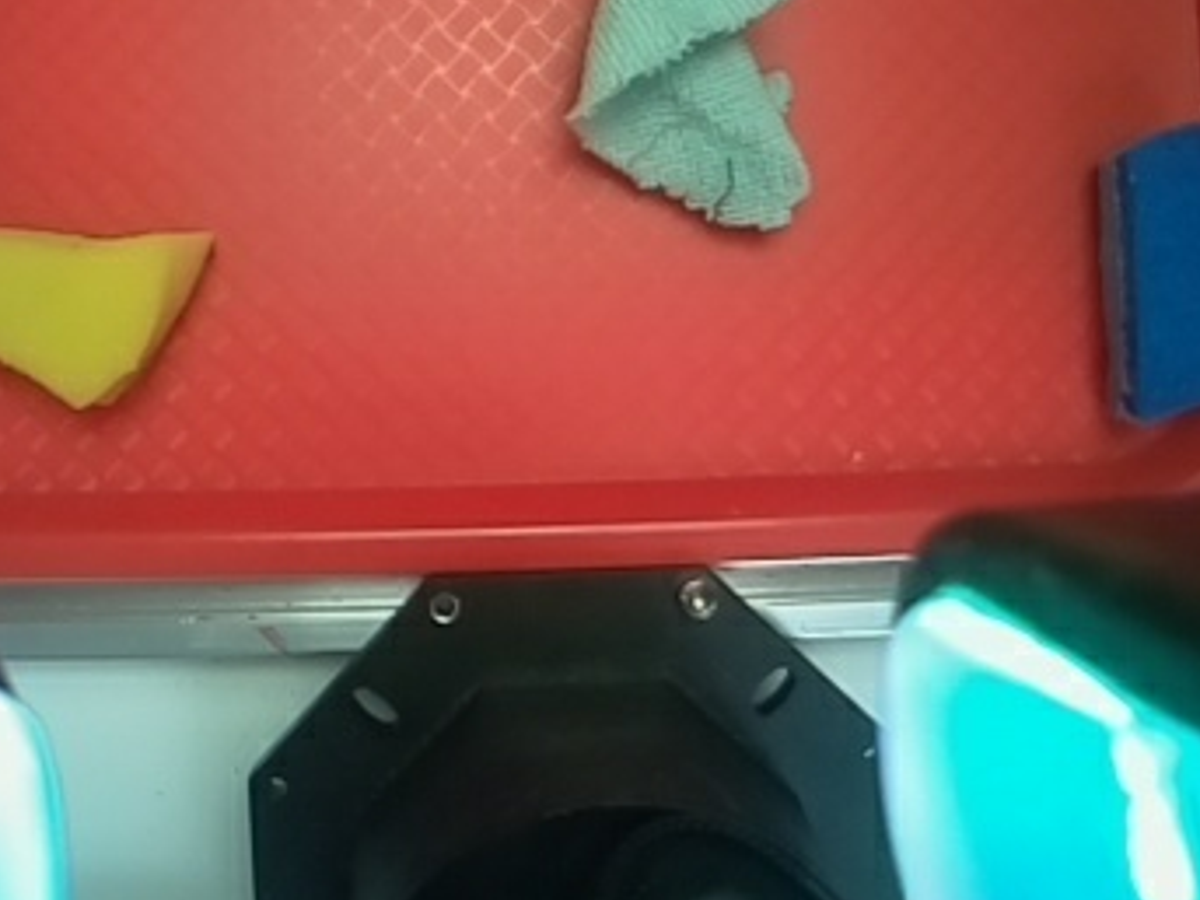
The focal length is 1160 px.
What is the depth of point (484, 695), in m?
0.254
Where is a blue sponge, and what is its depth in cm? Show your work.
Position in the image: (1170, 271)
Edges: (1159, 134), (1184, 416)
Apparent span = √((1184 − 1159)² + (416 − 134)²) = 283 px
Physical span ≈ 6.7 cm
Depth = focal length × physical span ÷ apparent span = 1160 × 6.7 ÷ 283 = 27.5 cm
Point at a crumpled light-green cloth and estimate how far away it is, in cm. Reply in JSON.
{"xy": [704, 1], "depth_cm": 23.8}
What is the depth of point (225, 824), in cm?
27.7
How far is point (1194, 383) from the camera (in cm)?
26.4
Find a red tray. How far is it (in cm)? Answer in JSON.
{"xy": [295, 471], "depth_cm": 27.4}
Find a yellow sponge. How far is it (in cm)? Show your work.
Position in the image: (64, 306)
Edges: (61, 400), (65, 236)
Apparent span = √((65 − 61)² + (400 − 236)²) = 164 px
Physical span ≈ 3.7 cm
Depth = focal length × physical span ÷ apparent span = 1160 × 3.7 ÷ 164 = 26.2 cm
